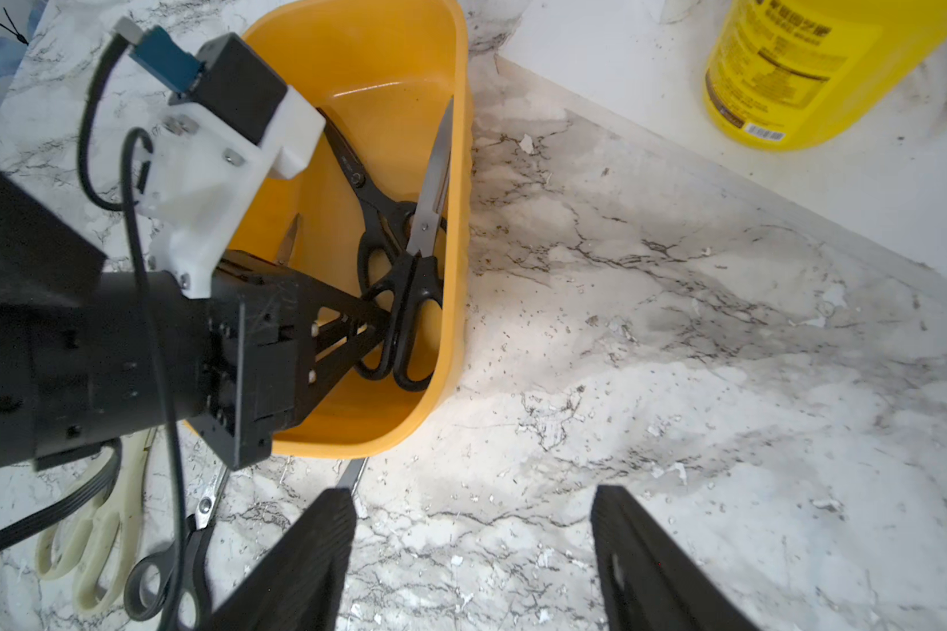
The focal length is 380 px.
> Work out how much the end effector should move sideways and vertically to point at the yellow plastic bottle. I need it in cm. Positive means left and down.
(-12.2, -10.7)
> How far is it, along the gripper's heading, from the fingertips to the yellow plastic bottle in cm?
8.9
